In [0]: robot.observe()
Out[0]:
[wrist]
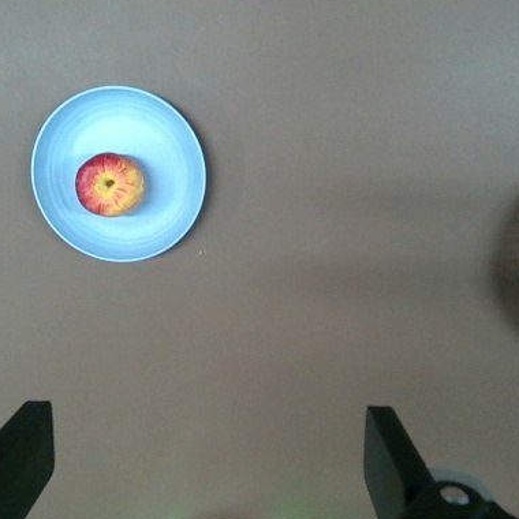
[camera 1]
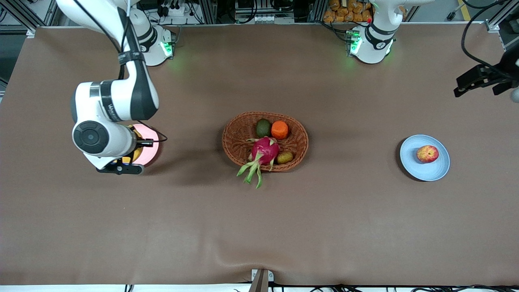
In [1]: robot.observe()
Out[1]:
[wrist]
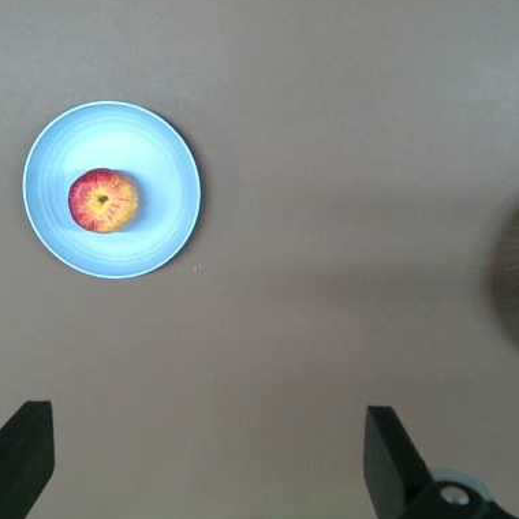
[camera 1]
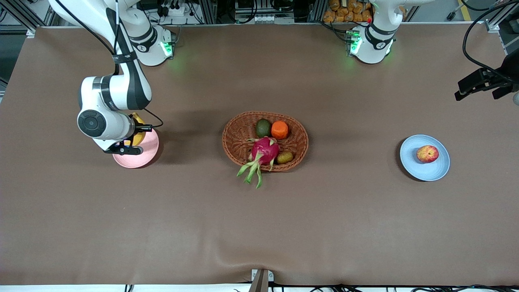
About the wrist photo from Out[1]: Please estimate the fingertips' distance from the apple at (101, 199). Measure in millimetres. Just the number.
425
